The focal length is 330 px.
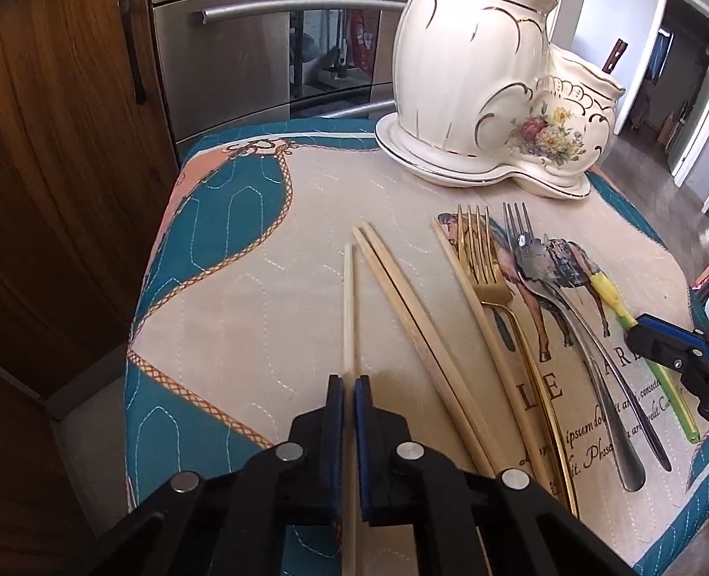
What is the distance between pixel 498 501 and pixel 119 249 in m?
0.557

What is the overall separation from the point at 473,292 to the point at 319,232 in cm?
8.7

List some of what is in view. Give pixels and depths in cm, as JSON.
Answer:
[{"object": "silver spoon", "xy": [540, 261], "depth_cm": 17.9}, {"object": "quilted mat", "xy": [253, 288], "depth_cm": 15.2}, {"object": "pale single chopstick", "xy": [349, 299], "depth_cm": 15.5}, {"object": "gold fork", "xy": [486, 272], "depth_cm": 17.5}]

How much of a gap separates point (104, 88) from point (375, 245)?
15.42 inches

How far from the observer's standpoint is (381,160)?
22.9 cm

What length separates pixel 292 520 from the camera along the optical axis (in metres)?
0.062

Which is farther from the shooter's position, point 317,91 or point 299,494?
point 317,91

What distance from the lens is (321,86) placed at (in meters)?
0.511

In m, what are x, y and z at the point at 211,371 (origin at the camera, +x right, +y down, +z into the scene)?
(-0.058, 0.034, 0.124)

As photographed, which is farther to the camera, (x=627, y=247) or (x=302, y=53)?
(x=302, y=53)

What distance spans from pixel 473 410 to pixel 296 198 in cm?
15.0

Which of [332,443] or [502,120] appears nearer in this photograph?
[332,443]

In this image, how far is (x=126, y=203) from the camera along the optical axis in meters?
0.394

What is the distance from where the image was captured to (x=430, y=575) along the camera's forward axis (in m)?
0.042

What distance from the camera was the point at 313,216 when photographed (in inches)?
7.34

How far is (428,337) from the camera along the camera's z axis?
0.146m

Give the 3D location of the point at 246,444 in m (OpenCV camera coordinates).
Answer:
(-0.040, 0.057, 0.109)

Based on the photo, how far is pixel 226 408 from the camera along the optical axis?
0.116 meters
